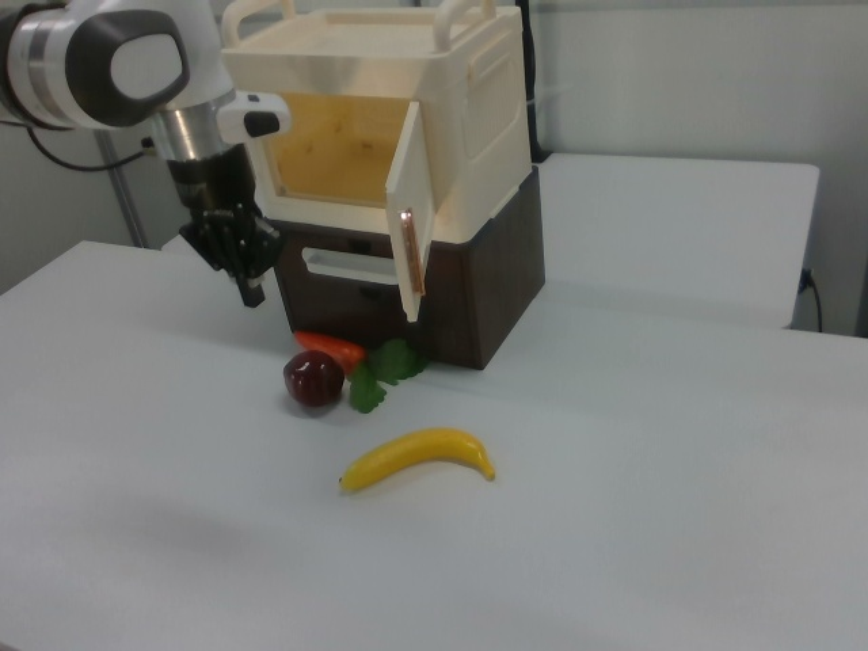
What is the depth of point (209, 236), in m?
0.842
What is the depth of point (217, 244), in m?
0.845
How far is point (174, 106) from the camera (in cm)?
73.5
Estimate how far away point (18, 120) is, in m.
0.707
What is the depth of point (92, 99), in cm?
64.6
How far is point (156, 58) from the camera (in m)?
0.670
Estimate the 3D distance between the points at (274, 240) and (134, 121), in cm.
18.3
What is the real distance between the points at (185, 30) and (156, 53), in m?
0.052
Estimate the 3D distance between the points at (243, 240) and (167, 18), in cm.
22.5
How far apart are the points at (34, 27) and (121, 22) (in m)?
0.071
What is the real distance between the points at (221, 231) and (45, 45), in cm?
24.0
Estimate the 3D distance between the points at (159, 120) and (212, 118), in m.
0.047
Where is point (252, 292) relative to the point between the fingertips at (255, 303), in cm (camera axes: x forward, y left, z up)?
-1.9, -0.1, 1.1
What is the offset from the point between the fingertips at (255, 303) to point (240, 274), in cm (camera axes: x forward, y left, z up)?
-3.5, 0.8, 2.9
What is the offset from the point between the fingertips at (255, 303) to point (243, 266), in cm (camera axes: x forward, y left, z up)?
-4.4, 0.3, 3.7
